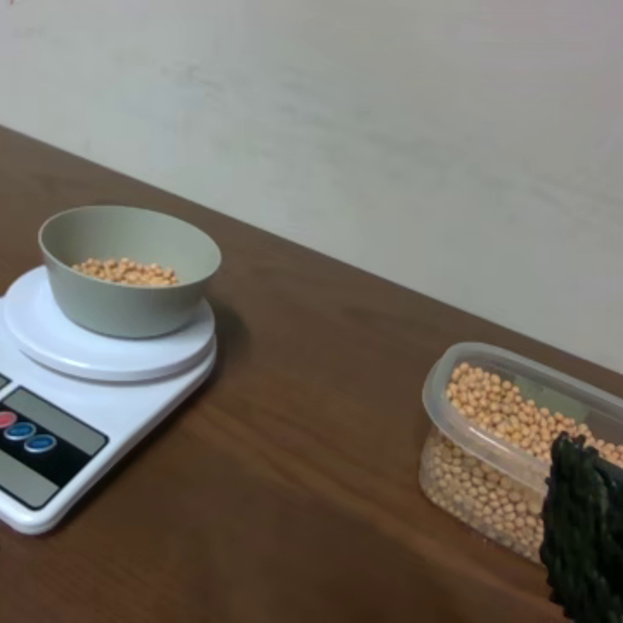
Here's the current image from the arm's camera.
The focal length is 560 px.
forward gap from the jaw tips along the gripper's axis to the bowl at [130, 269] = 32 cm
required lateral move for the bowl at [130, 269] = left
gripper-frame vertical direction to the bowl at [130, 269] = down
